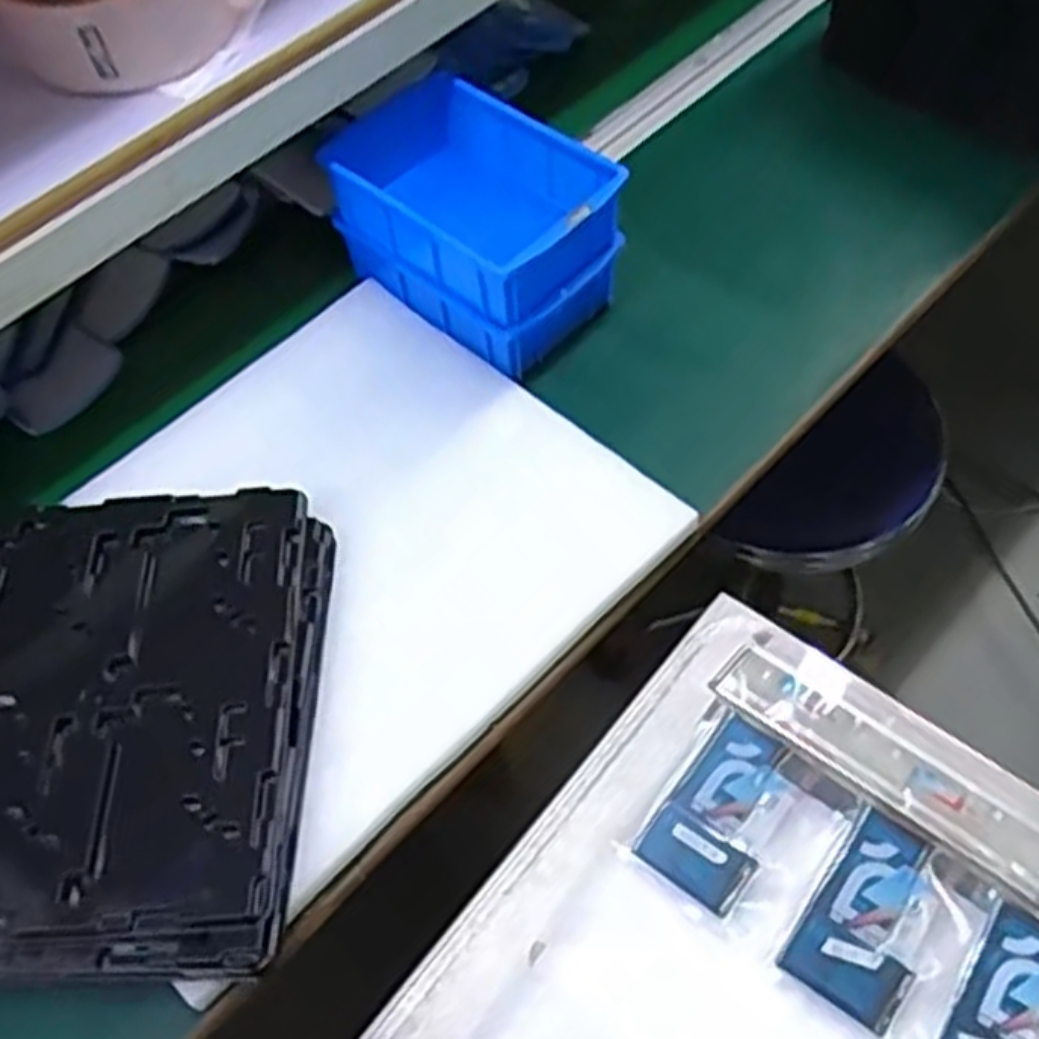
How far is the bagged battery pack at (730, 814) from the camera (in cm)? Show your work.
Opposite edges: (797, 759), (692, 899)
Actual size ≈ 10.2 cm
Apparent size = √((797 − 692)² + (899 − 759)²) = 175 px
Focal length ≈ 1050 px
Distance = focal length × actual size / apparent size = 1050 × 10.2 / 175 = 61.2 cm
